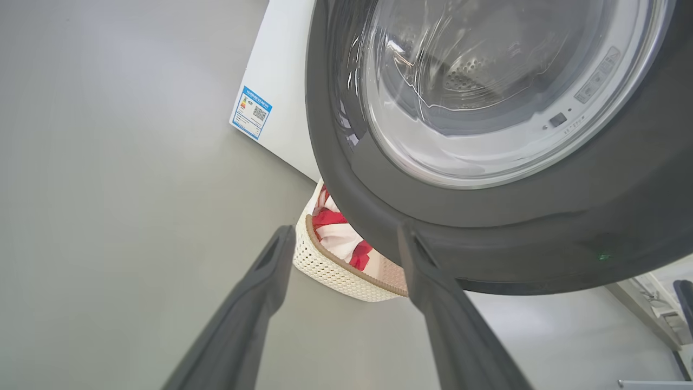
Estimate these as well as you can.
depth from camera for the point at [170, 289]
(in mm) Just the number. 430
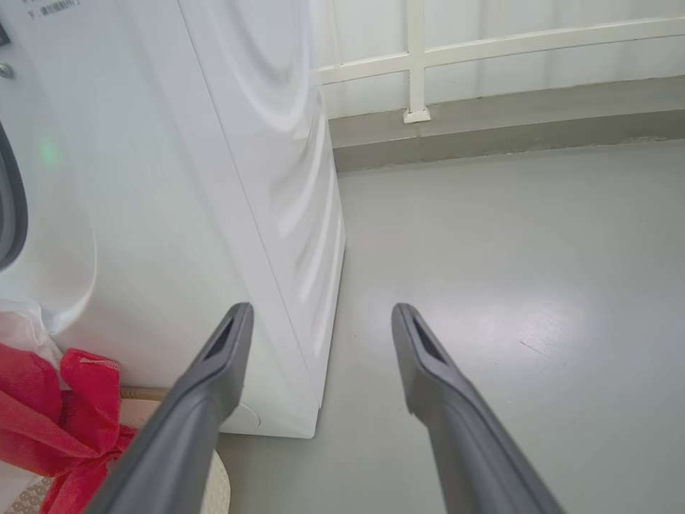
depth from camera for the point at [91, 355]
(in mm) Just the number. 321
